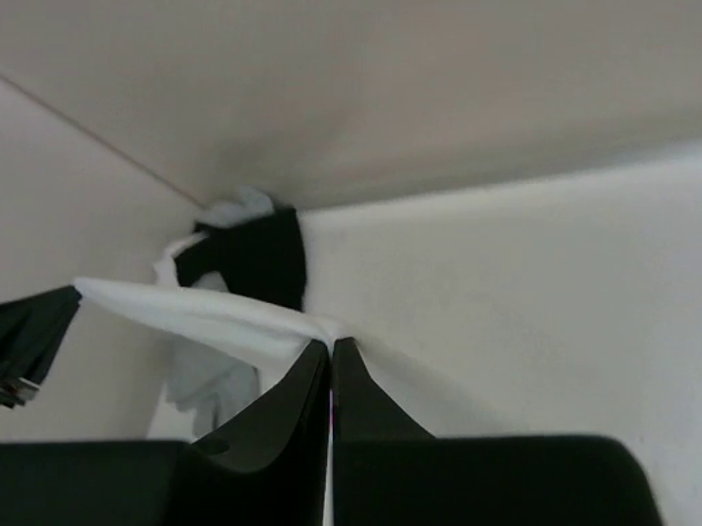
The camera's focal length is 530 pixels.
<question>What's the camera depth reading for the spot at pixel column 210, row 237? Reply in plain English.</question>
<answer>The spot at pixel column 210, row 237 sits about 866 mm away.</answer>
<question>What's farther from the viewpoint: the spot at pixel column 96, row 60 or the spot at pixel column 626, row 391? Reply in plain English.</question>
<answer>The spot at pixel column 96, row 60 is further away.</answer>
<question>Camera distance of the spot at pixel column 248, row 22? Reply in plain English.</question>
<answer>Estimated at 509 mm.</answer>
<question>The spot at pixel column 530, row 394 further away than the spot at pixel column 447, row 145? Return a boolean.</question>
<answer>False</answer>
<question>Work out how far the spot at pixel column 25, row 322 is from the camera's viewpoint. Reply in plain English.</question>
<answer>Close to 406 mm.</answer>
